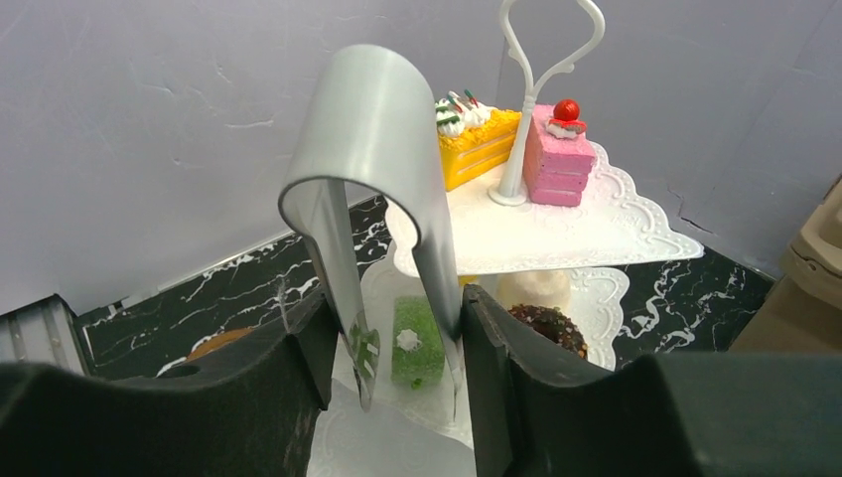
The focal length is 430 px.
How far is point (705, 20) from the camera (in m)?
0.542
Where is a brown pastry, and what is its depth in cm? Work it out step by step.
Position in the image: (545, 318)
Opposite edges: (520, 304), (585, 343)
Size in pixels = sqrt((585 - 520)^2 + (343 - 304)^2) = 76 px
Real size ≈ 5.0 cm
Depth = focal length * real size / size in pixels = 430 * 5.0 / 76 = 28.3 cm
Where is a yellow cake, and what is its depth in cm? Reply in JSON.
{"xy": [478, 128], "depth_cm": 24.1}
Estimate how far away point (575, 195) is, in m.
0.237
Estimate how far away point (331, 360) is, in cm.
12.5
